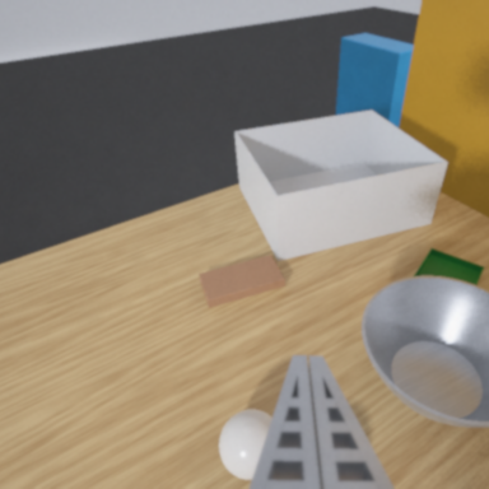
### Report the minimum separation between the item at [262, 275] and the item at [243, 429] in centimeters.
12.9

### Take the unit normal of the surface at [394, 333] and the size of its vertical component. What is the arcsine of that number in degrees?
32

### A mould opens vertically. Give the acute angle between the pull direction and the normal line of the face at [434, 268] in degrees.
0

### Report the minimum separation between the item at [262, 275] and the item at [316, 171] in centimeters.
0.8

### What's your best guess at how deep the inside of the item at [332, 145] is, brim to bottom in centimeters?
8.3

